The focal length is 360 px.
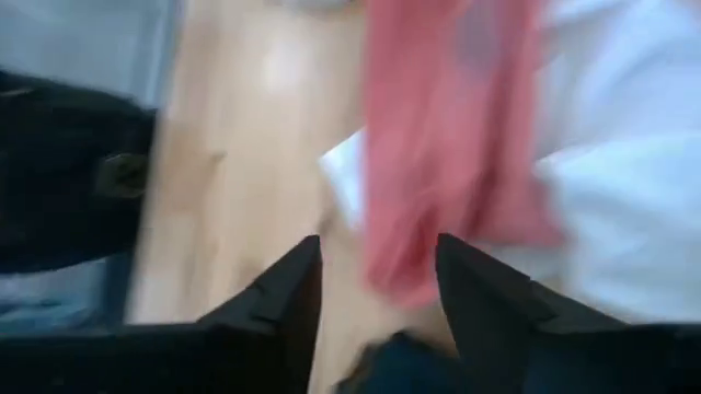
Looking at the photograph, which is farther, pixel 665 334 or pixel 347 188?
pixel 347 188

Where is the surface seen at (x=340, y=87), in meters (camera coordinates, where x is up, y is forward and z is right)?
(0.091, 0.297, -0.007)

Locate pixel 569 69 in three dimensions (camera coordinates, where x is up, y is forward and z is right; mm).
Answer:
(59, 165, 103)

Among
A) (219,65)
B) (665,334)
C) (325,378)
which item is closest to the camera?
(665,334)

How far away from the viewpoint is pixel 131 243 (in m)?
0.47

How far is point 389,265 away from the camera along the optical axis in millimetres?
236

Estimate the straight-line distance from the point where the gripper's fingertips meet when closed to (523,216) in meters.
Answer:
0.12

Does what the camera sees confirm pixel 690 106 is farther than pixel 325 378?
No

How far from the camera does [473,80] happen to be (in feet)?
0.68

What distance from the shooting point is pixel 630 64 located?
0.483 feet

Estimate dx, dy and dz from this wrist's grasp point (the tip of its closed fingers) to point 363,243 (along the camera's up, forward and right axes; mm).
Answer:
(-17, 151, 0)

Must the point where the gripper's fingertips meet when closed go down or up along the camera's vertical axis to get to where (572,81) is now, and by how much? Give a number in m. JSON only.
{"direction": "up", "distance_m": 0.072}

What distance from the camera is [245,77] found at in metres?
0.37

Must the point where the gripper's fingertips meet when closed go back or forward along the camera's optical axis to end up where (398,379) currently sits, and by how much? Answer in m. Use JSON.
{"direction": "forward", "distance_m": 0.075}

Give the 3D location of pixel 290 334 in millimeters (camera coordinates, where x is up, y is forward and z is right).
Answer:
(-26, 66, -11)

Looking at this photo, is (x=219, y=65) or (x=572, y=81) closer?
(x=572, y=81)

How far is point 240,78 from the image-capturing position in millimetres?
374

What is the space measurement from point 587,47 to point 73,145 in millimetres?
521

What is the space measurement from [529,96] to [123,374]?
197 millimetres

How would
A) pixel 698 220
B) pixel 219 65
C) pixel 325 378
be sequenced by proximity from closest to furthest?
pixel 698 220
pixel 325 378
pixel 219 65

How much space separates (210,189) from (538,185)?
317 millimetres

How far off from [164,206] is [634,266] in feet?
1.46

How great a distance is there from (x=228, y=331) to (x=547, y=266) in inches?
7.91

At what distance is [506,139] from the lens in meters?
0.19

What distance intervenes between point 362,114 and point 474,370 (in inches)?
8.90

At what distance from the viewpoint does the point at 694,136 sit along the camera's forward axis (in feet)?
0.44

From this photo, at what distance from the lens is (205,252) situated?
0.38m
